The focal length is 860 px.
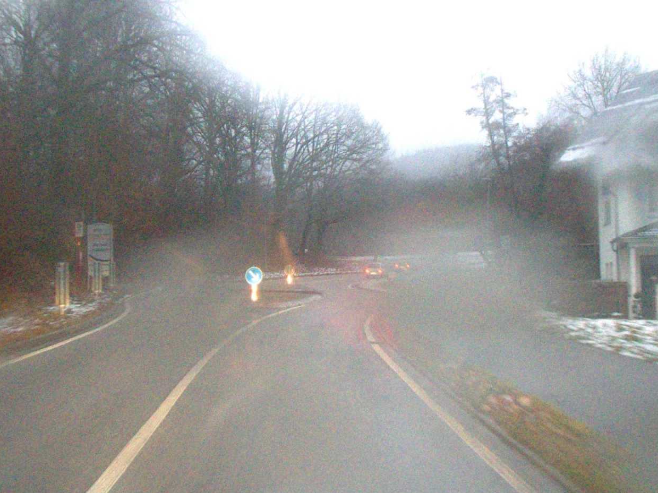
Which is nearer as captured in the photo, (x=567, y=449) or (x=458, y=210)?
(x=567, y=449)

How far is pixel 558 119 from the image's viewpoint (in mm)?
61794

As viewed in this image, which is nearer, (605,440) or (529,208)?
(605,440)

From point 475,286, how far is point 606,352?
35170mm

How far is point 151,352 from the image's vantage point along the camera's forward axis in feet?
47.8

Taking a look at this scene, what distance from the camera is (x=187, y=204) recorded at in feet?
225

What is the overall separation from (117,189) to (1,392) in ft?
127

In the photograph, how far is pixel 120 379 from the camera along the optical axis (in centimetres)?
1102

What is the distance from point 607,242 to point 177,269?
33.5m

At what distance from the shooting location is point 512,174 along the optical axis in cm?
5904

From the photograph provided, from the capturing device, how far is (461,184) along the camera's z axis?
73616 mm

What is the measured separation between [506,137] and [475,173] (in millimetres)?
13965

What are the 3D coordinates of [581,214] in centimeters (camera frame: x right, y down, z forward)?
(1766, -212, 6080)

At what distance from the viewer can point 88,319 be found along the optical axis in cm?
2016

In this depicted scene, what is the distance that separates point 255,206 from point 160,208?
30.1 m

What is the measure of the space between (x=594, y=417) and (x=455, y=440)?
1195 millimetres

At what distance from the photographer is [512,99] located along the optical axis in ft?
195

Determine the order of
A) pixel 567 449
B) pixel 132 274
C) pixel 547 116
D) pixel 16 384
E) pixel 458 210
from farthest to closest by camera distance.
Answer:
1. pixel 458 210
2. pixel 547 116
3. pixel 132 274
4. pixel 16 384
5. pixel 567 449

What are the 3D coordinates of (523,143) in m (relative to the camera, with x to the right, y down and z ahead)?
(13.22, -6.72, 59.05)

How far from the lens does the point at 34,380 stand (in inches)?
431

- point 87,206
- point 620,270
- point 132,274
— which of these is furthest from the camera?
point 132,274

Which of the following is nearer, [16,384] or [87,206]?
[16,384]

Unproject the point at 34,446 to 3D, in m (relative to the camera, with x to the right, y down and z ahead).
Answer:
(-2.51, 1.62, 7.19)
